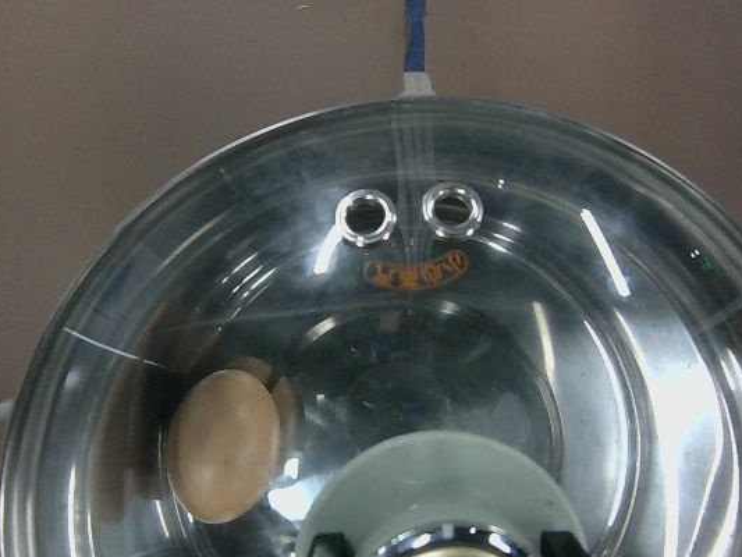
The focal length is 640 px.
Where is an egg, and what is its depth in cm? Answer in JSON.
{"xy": [222, 446], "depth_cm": 23.7}
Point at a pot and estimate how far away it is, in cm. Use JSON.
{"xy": [489, 270], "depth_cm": 25.6}
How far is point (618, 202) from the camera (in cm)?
20.5
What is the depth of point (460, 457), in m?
0.16
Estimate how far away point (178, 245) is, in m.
0.20
